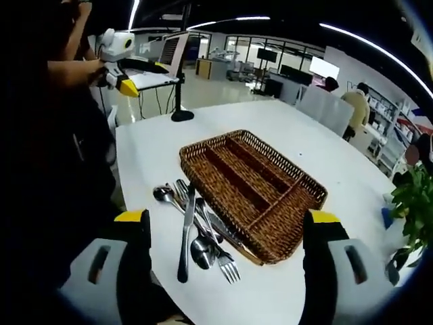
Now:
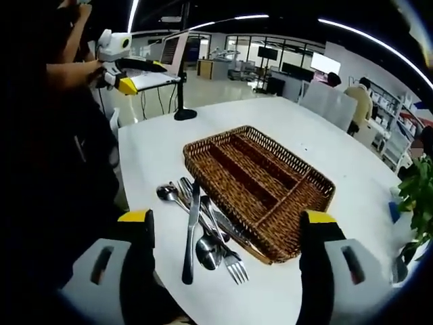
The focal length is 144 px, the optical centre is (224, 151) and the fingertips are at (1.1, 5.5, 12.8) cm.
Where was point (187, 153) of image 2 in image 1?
[183, 155]
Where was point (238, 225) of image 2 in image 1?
[231, 226]
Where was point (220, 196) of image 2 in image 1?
[214, 198]
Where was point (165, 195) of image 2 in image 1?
[161, 196]
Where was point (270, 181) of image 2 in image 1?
[264, 185]
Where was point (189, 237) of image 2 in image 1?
[184, 237]
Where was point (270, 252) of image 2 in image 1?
[261, 253]
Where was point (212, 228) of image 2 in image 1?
[207, 229]
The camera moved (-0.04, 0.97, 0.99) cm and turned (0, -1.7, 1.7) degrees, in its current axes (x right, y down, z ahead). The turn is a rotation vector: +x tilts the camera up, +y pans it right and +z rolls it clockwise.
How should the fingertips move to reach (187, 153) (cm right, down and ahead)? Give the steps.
Match in image 1: (183, 155)
Lens distortion: small
With the camera's turn undone = (183, 155) rotated by (0, 1.7, -1.7) degrees = (188, 156)
Parallax in y = 156 − 153 = 3 px, too small to triangulate
Depth by eye ≈ 33.9 cm
Right of the camera ≈ -9.1 cm
Down from the camera ≈ 0.6 cm
From the fingertips = (right, down, depth) − fingertips = (-9.1, 0.6, 33.9) − (1.1, 5.5, 12.8) = (-10.2, -4.9, 21.1) cm
Between the fingers? no
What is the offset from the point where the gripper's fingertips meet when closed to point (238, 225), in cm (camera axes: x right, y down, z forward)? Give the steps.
Match in image 1: (231, 226)
Lens distortion: small
With the camera's turn undone = (231, 226) rotated by (0, 1.7, -1.7) degrees = (238, 226)
Parallax in y = 226 − 225 = 1 px, too small to triangulate
Depth by eye ≈ 24.6 cm
Right of the camera ≈ 2.6 cm
Down from the camera ≈ 14.1 cm
From the fingertips = (right, down, depth) − fingertips = (2.6, 14.1, 24.6) − (1.1, 5.5, 12.8) = (1.5, 8.6, 11.8) cm
Between the fingers? no
